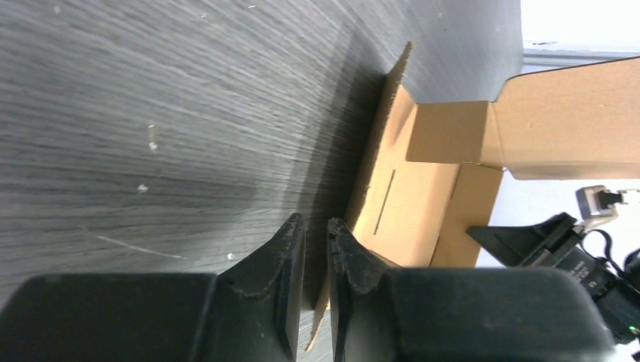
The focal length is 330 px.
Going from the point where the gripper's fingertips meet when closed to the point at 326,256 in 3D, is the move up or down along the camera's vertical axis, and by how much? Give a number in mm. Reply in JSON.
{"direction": "down", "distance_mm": 33}

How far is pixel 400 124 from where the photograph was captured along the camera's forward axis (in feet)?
0.875

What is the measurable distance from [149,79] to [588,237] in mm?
524

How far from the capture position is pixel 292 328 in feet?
0.317

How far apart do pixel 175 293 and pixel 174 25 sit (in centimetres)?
10.0

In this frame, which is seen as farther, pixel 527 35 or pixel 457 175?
pixel 527 35

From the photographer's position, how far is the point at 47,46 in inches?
3.17

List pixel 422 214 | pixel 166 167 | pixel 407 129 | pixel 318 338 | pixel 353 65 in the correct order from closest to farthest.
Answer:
pixel 166 167
pixel 353 65
pixel 318 338
pixel 407 129
pixel 422 214

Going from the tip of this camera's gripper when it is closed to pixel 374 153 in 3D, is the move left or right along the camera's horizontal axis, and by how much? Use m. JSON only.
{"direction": "right", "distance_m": 0.038}

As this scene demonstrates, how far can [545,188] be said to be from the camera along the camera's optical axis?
2.500ft

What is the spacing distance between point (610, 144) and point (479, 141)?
0.506 ft

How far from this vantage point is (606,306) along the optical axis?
37.6 cm

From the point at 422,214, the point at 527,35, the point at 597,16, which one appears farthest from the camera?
the point at 527,35

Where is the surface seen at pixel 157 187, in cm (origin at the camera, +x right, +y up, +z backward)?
(-5.7, -0.1, -11.3)

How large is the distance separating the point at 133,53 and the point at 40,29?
0.022 m

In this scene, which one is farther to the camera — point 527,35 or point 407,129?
point 527,35

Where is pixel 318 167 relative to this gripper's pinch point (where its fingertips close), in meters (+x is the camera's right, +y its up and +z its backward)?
(0.002, 0.027, -0.042)

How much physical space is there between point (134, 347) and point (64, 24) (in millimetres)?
90

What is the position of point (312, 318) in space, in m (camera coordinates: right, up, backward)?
(-0.005, -0.097, -0.232)

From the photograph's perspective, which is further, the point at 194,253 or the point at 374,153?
the point at 374,153

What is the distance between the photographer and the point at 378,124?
0.720ft

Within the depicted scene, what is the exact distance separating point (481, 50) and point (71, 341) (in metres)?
0.505

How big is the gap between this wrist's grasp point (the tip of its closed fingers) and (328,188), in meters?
0.059

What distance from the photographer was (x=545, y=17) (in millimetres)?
615

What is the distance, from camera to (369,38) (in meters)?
0.201

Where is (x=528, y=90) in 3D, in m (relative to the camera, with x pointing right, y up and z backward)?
(0.147, 0.065, -0.228)

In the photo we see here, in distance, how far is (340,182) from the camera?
0.217 m
